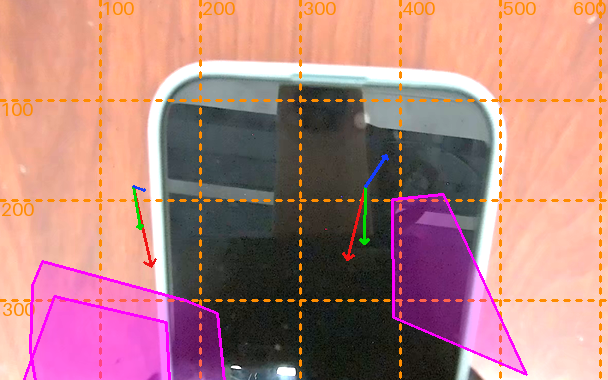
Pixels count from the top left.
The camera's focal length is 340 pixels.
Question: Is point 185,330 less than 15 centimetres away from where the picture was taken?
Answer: Yes

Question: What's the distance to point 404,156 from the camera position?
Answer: 7.2 centimetres

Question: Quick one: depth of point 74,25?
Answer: 7.9 centimetres

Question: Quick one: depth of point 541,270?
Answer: 8.8 centimetres

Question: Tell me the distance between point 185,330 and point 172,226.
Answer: 2.3 centimetres

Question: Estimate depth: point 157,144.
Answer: 7.3 centimetres

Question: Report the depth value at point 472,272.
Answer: 7.7 centimetres

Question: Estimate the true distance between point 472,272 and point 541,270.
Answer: 2.6 centimetres

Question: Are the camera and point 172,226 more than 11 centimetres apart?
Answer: No

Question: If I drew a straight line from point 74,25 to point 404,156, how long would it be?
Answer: 7.9 centimetres

